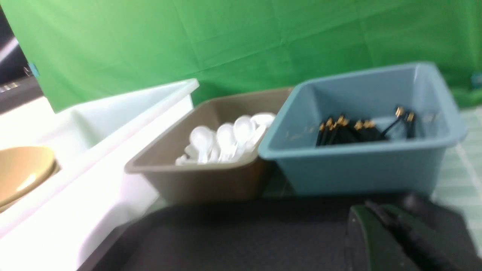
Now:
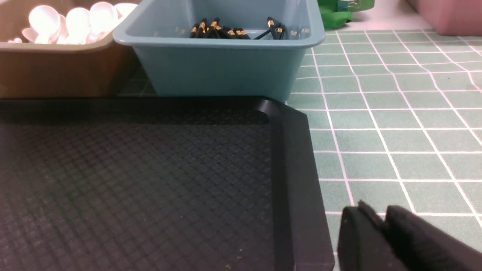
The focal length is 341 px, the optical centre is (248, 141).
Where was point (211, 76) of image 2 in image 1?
[349, 177]
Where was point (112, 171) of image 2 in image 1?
out of view
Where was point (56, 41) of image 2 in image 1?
[210, 154]
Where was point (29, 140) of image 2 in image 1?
[196, 244]
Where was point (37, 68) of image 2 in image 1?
[202, 182]
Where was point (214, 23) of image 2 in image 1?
[340, 118]
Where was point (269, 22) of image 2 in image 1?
[398, 110]
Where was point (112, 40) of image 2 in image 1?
[257, 157]
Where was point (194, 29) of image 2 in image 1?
[322, 127]
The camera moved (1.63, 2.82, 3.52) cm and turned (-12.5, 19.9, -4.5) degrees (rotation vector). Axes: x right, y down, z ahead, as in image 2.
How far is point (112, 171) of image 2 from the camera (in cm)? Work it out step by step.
In image 1: out of view, so can't triangulate
Depth ≈ 33.8 cm
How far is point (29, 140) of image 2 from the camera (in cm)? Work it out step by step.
In image 1: (196, 244)
Lens distortion: small
With the camera's turn undone = (196, 244) rotated by (12.5, -19.9, 4.5) degrees = (61, 164)
Disparity in x = 61 − 29 = 32 px
Pixels from centre = 61 − 248 = -187 px
Depth = (focal length × move right − pixels from centre × move ahead) / disparity = (341 × 1.63 − (-187) × 3.52) / 32 = (555.83 − (-658.24)) / 32 = 1214.07 / 32 = 37.9 cm
